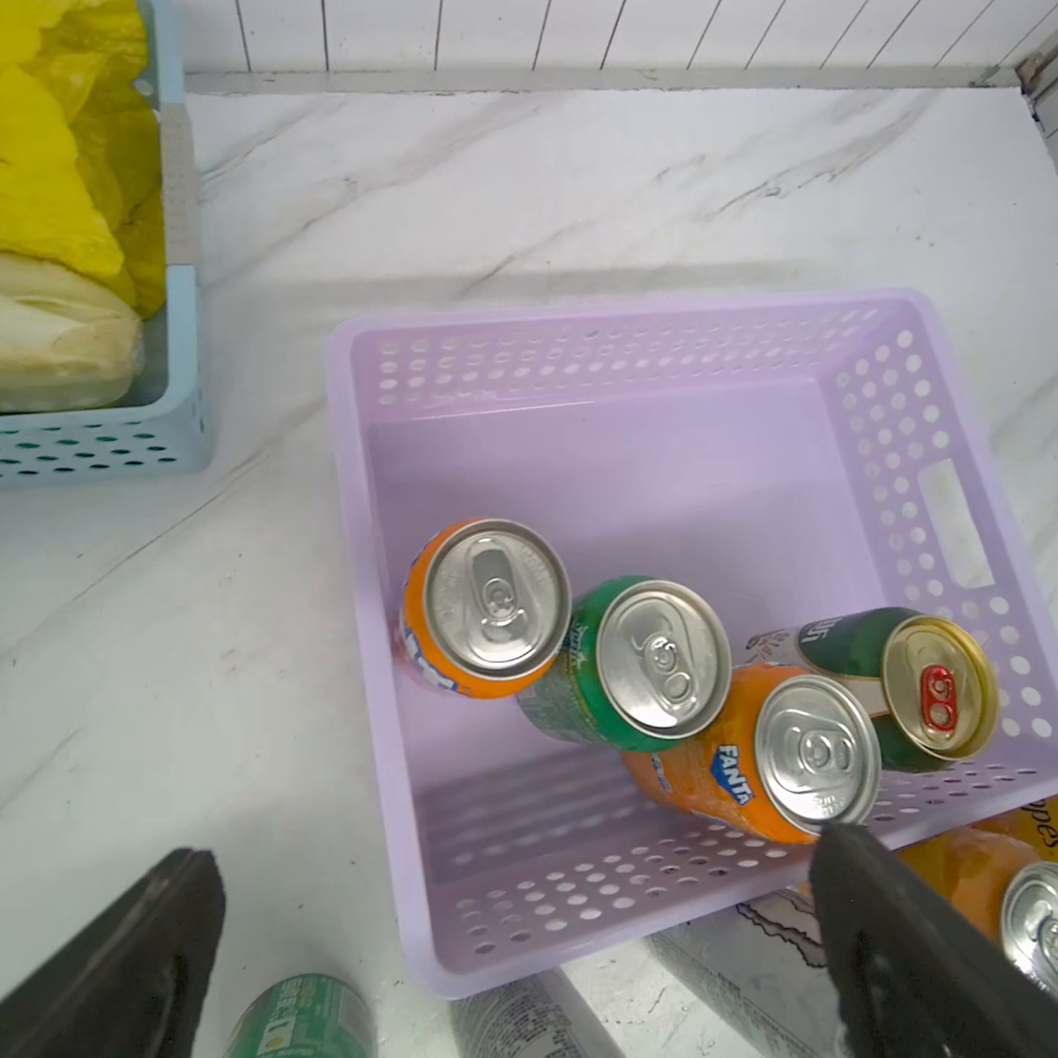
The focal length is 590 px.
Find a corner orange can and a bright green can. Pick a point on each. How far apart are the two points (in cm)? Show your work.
Corner orange can: at (485, 604), depth ~ 20.9 cm
Bright green can: at (632, 689), depth ~ 21.4 cm
Difference in the image plane ~ 6.0 cm
Depth difference = 21.4 - 20.9 = 0.5 cm
Distance = sqrt(difference in the image plane**2 + depth difference**2) = sqrt(6.0**2 + 0.5**2) = 6.0 cm
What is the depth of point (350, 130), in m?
0.374
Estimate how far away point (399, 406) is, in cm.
31.8
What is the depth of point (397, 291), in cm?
35.4
